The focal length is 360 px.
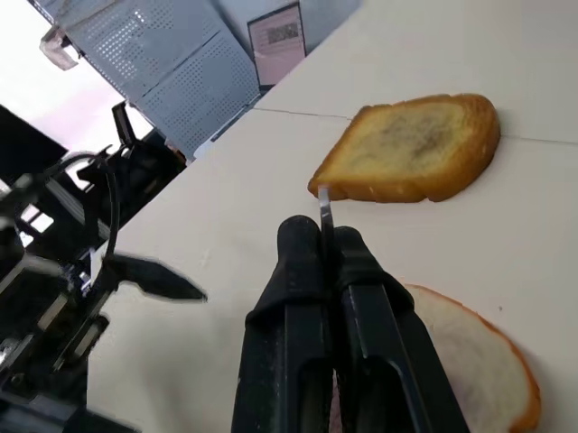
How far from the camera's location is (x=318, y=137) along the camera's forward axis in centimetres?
43.2

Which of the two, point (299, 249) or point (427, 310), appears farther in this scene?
point (427, 310)

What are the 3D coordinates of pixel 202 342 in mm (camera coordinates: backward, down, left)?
(-291, 104, 68)

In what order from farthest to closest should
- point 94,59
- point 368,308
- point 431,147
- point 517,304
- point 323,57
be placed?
point 94,59
point 323,57
point 431,147
point 517,304
point 368,308

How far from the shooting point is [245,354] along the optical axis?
0.061 meters

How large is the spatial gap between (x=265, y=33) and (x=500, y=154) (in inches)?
38.79

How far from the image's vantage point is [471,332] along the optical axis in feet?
0.547

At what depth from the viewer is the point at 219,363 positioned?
0.865 feet

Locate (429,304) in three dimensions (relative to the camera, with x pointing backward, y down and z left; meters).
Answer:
(-0.189, 0.047, -0.077)

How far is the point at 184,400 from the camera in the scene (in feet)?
0.843

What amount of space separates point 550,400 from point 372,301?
137mm

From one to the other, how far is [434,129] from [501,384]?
0.640 ft

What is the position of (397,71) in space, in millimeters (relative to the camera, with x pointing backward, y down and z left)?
(-433, -177, -138)

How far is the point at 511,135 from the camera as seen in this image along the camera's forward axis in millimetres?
256

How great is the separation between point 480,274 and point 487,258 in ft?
0.038

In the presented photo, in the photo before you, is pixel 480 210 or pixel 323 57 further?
pixel 323 57

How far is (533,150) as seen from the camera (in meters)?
0.236

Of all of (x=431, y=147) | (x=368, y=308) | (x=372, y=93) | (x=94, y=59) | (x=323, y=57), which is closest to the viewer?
(x=368, y=308)

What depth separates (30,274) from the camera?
186 mm

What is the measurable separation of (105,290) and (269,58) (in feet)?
3.336

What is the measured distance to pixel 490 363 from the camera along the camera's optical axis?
0.507 feet

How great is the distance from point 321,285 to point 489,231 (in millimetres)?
187
